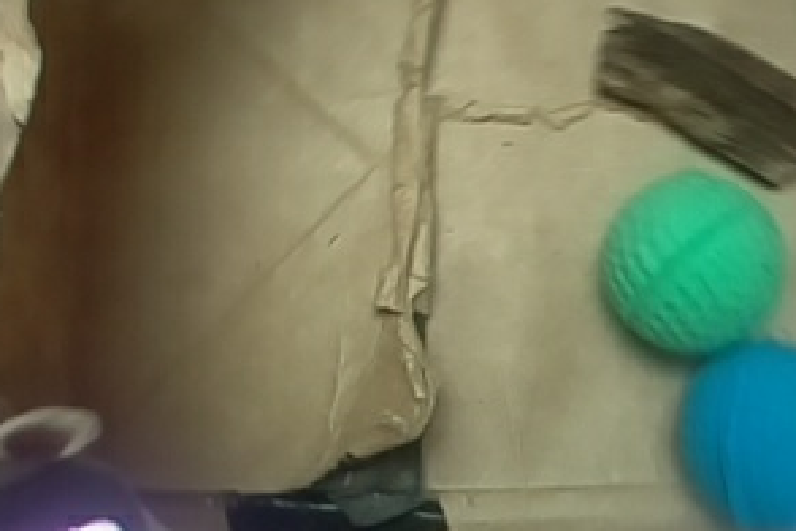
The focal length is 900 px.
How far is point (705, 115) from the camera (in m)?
0.215
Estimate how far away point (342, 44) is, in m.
0.224
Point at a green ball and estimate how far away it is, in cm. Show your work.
Location: (694, 266)
Edge pixels: (627, 332), (757, 202)
Apparent span = sqrt((757 - 627)^2 + (332 - 202)^2) = 184 px
Physical span ≈ 4.0 cm
Depth = focal length * physical span / apparent span = 900 * 4.0 / 184 = 19.6 cm
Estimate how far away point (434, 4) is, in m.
0.221
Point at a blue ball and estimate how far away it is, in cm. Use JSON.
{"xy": [767, 437], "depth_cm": 18.5}
